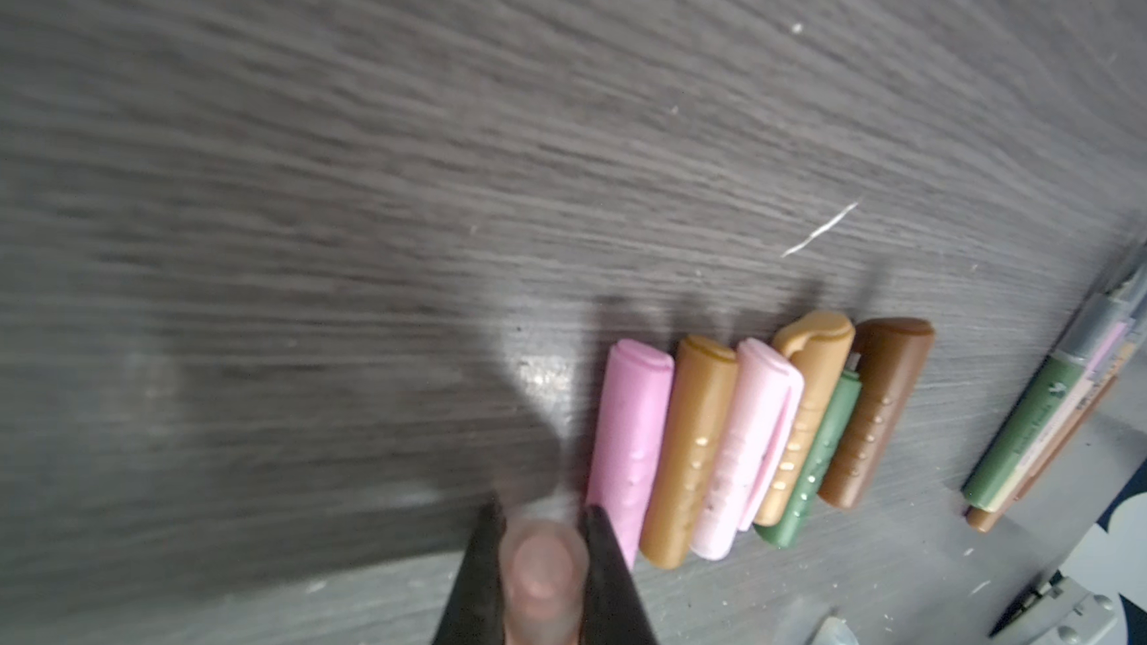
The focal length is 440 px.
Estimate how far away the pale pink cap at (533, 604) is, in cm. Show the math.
Real size ≈ 1.2 cm
Opposite edges: (504, 601), (582, 611)
Size in pixels = √((582 - 504)² + (611 - 601)²) = 79 px
Distance from the camera = focal length × real size / size in pixels = 440 × 1.2 / 79 = 6.7 cm
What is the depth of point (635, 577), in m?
0.129
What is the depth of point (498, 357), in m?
0.081
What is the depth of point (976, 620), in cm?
41.0
